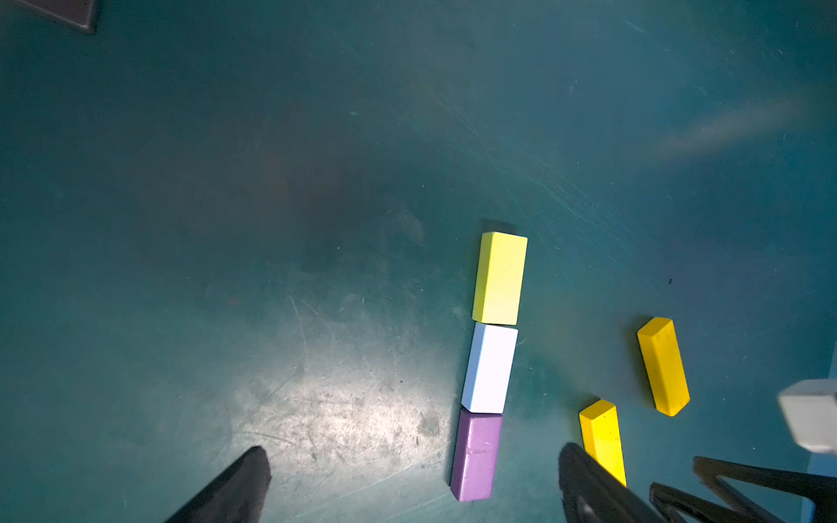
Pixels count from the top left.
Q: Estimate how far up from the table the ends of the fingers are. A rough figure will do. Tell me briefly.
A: The drop is 10 centimeters.
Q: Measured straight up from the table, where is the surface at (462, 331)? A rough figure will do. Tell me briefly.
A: Its height is 0 centimeters.
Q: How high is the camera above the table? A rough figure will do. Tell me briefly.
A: The camera is at 18 centimeters.
